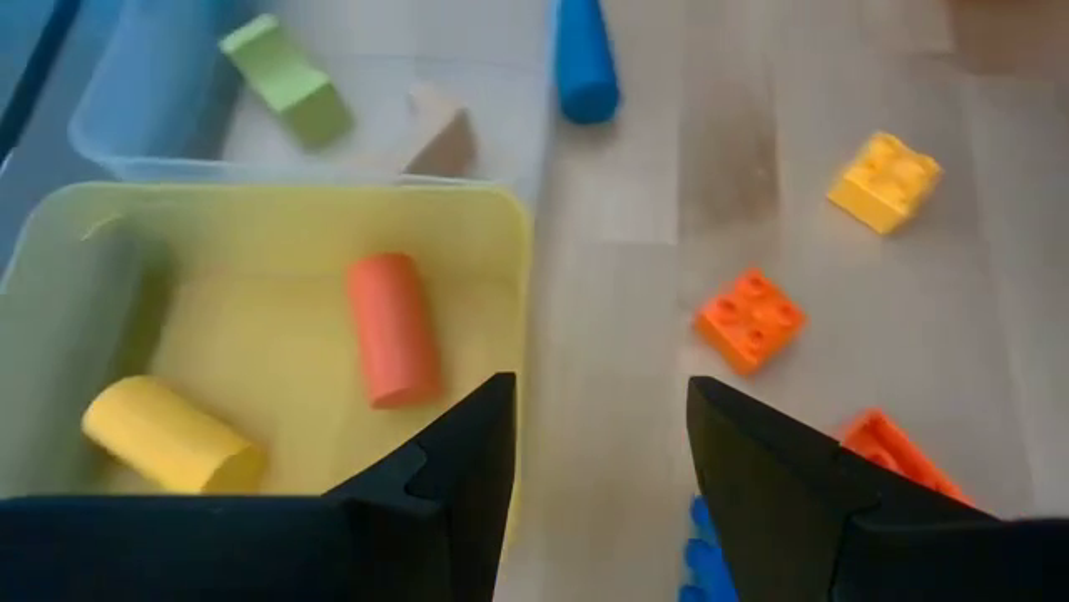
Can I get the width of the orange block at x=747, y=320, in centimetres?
About 3.5 centimetres, judging by the image.

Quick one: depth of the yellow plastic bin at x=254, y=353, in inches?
Depth: 9.6 inches.

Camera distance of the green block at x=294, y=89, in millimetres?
Around 260 millimetres.

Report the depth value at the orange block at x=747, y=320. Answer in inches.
It's 8.6 inches away.

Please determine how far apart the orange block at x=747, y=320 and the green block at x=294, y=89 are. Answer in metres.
Around 0.234 metres.

